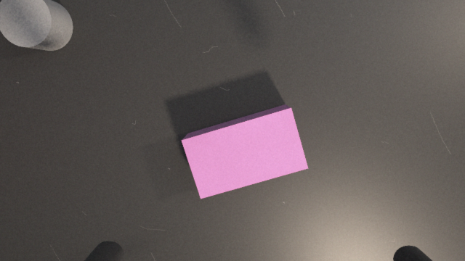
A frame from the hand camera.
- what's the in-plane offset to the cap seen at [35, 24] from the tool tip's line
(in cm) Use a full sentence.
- Depth aside, aligning with the cap seen at [35, 24] needs a move of 12.5 cm left and 10.0 cm up.
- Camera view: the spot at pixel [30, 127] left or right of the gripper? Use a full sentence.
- Measured against the claw, the spot at pixel [30, 127] lies left.
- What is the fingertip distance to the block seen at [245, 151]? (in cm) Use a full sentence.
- Measured at the fingertips, my distance to the block seen at [245, 151] is 8.3 cm.
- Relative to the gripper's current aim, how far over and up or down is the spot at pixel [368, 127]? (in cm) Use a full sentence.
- Lining up the fingers on the spot at pixel [368, 127] means moving them 8.1 cm right and 3.6 cm up.
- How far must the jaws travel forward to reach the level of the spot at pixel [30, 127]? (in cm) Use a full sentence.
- Measured along the approach axis, the fingertips are short of the spot at pixel [30, 127] by 10.9 cm.
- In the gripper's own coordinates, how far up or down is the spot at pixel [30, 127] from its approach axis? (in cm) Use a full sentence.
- In the wrist view, the vertical jog that puts the tool tip in line with the spot at pixel [30, 127] is 3.6 cm up.
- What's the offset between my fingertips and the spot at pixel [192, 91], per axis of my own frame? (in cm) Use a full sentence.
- The arm brings its fingertips to the spot at pixel [192, 91] by translating the gripper 3.7 cm left, 6.0 cm up and 10.6 cm forward.
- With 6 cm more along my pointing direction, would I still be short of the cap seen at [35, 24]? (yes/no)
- yes
